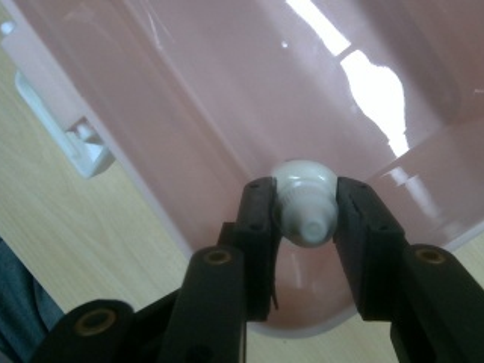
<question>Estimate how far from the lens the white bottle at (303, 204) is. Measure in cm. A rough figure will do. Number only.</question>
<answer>9</answer>
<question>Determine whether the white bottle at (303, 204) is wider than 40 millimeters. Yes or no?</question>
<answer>no</answer>
